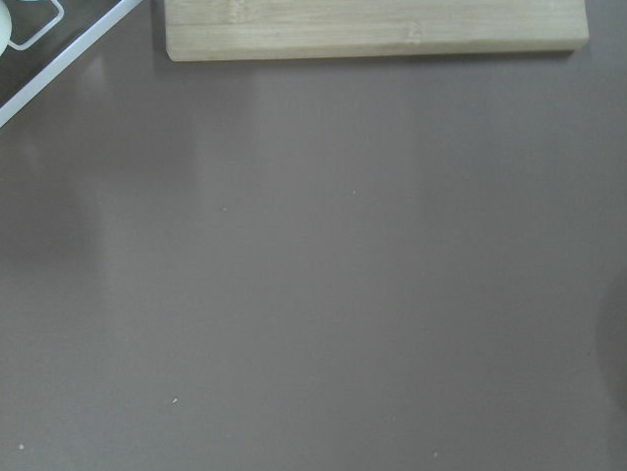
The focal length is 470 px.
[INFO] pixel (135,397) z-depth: 33 cm
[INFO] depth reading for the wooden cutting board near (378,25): 35 cm
